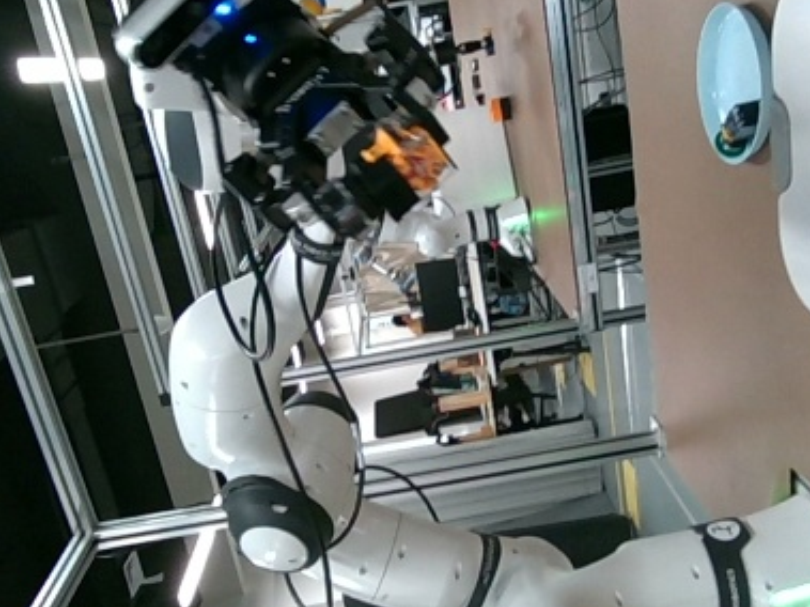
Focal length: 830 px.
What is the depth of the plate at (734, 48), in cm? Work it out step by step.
True span ≈ 18.1 cm
Edge pixels: (734, 5), (734, 163)
Span in the image = 163 - 5 = 158 px
Depth = focal length · true span / span in the image = 830 · 18.1 / 158 = 95.1 cm
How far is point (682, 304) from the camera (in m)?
1.355
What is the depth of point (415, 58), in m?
0.489
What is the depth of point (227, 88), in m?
0.472
